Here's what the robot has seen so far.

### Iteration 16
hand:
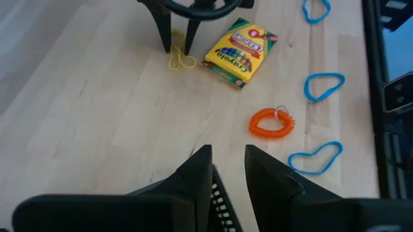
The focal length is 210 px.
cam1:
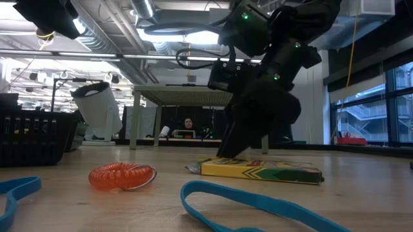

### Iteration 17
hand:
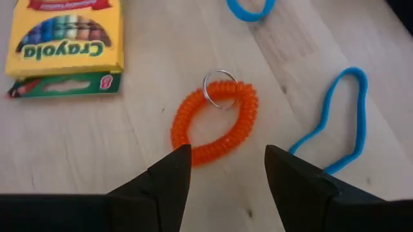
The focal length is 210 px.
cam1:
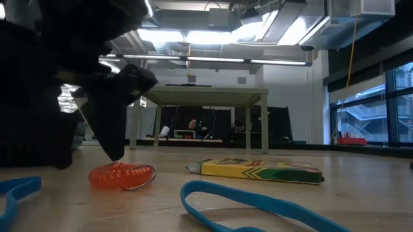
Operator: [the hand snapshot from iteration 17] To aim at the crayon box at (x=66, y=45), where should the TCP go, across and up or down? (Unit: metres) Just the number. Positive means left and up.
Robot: (+0.100, +0.054)
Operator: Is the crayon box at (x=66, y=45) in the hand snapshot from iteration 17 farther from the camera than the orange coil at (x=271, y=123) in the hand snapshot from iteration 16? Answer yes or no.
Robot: no
